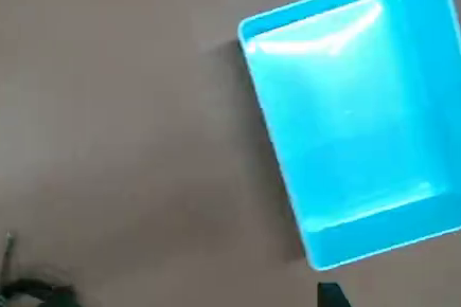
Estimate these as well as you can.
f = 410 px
1. How much more must the gripper move forward for its fingers to be level with the blue box at pixel (x=391, y=241)?
14.0 inches
2. Determine whether the blue box at pixel (x=391, y=241) is positioned to the right of the gripper in the frame. (yes/no)
yes
